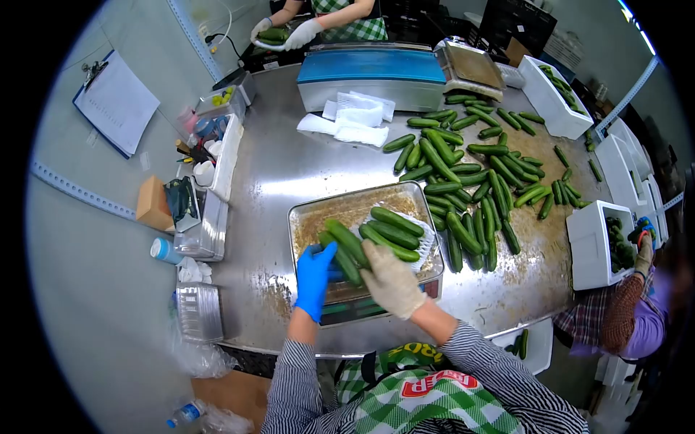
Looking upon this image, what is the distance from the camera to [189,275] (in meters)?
0.551

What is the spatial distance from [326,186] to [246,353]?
2.051ft

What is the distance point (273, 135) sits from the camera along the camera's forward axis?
0.771 m

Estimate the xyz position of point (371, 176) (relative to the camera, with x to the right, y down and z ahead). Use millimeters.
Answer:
(27, -133, 677)

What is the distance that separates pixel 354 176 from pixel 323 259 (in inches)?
14.24

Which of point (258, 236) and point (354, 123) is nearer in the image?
point (258, 236)

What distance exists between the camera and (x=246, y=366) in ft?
1.818

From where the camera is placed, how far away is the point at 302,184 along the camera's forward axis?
677mm

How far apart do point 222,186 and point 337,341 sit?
594mm

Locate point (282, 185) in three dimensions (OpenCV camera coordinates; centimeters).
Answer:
(-25.8, -10.9, 67.7)

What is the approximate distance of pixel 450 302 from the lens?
0.558 m

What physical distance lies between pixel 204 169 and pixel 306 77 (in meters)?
0.448

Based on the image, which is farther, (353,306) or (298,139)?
(298,139)

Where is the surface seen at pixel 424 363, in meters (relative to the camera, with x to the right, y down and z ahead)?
(0.135, 0.313, 0.393)

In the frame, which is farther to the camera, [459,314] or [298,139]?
[298,139]

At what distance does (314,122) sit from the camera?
0.728 metres

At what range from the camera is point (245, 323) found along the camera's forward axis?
1.776ft

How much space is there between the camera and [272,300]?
1.830 ft

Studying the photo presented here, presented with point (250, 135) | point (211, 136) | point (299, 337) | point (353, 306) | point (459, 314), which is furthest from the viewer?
point (250, 135)

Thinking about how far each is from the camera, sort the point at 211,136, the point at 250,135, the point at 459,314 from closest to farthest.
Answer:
the point at 459,314 → the point at 211,136 → the point at 250,135

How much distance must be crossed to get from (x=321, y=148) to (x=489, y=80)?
79.0 centimetres

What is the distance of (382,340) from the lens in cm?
52.8

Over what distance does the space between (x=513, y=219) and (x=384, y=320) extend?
1.752 feet
